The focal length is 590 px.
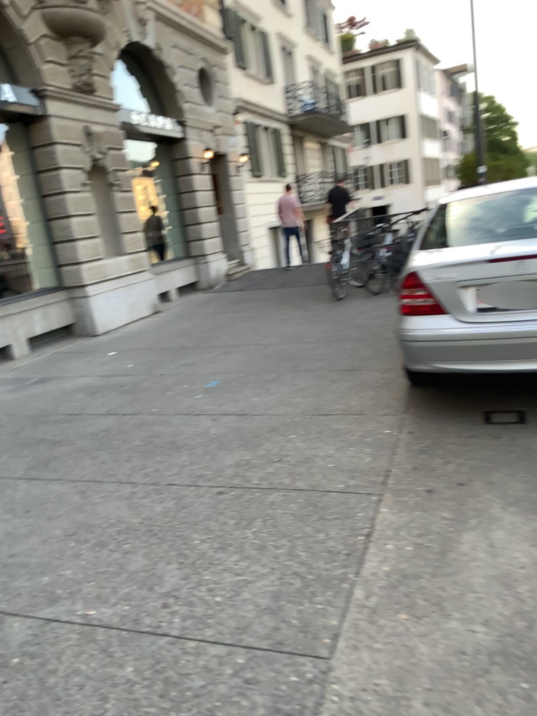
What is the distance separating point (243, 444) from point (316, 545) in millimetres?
1334

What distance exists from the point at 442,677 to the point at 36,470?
2858mm

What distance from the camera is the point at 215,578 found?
7.95ft

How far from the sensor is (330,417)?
415cm

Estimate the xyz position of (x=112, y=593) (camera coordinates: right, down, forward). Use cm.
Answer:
(-64, 97, 242)

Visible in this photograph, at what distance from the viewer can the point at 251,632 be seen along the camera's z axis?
2.09 m

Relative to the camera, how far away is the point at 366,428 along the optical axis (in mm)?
3861

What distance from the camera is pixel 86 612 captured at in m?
2.32

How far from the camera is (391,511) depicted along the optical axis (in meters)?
2.77

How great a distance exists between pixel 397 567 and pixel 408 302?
1852 mm

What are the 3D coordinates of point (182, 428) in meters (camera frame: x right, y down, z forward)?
(-0.63, 0.52, 4.26)

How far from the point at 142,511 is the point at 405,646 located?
1.58 meters

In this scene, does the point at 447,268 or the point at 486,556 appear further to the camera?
the point at 447,268

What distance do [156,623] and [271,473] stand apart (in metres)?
1.27

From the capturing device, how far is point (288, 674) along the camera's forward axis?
6.21 ft

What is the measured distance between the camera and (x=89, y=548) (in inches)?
109

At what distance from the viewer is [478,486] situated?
293 centimetres

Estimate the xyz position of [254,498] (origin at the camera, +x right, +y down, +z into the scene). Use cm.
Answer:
(-8, 73, 308)

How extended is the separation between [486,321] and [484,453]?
757mm
